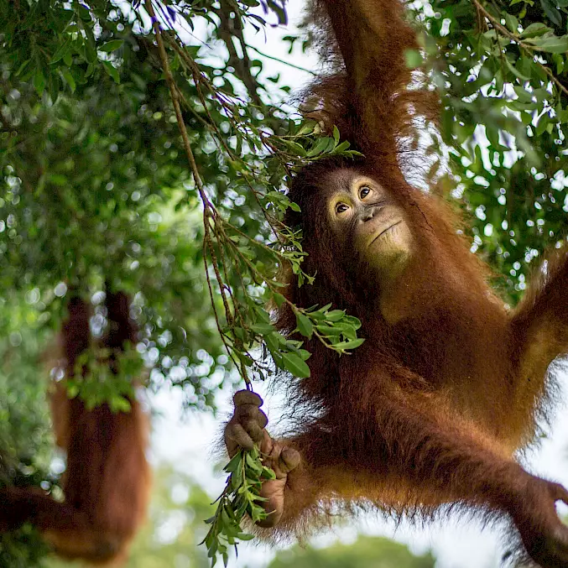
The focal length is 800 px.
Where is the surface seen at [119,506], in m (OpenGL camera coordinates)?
(-1.27, -1.71, -6.14)

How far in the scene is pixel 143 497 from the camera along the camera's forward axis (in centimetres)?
639

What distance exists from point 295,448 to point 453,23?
1.61 meters

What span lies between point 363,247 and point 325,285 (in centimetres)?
24

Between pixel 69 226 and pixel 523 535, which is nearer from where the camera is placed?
pixel 523 535

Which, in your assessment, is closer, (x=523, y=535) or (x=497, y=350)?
(x=523, y=535)

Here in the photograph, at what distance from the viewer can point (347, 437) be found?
3.02 metres

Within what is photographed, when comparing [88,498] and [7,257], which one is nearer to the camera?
[7,257]

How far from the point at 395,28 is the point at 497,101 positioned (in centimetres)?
139

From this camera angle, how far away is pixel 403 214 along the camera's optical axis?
124 inches

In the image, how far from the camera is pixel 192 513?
15789 millimetres

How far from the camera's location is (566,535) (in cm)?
233

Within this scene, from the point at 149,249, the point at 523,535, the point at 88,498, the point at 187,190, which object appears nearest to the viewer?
the point at 523,535

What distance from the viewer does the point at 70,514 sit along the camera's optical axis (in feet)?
18.7

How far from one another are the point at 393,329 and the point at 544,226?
0.71m

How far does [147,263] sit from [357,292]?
203 cm

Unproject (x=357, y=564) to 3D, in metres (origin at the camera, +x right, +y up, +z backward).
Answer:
(1.54, -5.86, -16.69)

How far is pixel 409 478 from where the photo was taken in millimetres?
2836

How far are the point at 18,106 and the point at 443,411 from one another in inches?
102

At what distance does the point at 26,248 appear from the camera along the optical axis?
4.59 meters

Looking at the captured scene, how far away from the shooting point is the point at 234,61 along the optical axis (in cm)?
323

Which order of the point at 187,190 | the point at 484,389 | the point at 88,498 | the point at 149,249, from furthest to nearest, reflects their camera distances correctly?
the point at 88,498
the point at 149,249
the point at 187,190
the point at 484,389

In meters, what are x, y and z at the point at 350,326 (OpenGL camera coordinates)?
(0.18, -0.12, -2.20)
